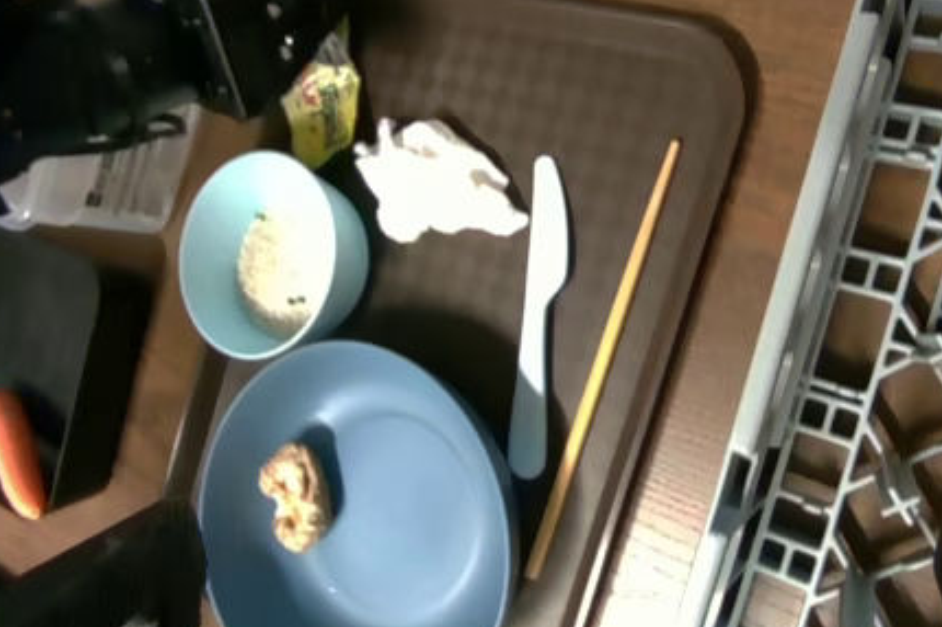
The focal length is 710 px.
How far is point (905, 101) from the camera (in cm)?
32.1
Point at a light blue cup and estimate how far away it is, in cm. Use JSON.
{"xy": [263, 183], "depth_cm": 42.8}
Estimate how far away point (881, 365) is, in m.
0.308
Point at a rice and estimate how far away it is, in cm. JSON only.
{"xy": [283, 255], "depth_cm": 43.9}
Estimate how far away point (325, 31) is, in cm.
38.7
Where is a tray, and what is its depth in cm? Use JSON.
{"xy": [575, 80], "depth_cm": 38.7}
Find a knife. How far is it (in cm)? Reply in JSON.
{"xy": [546, 277], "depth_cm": 38.0}
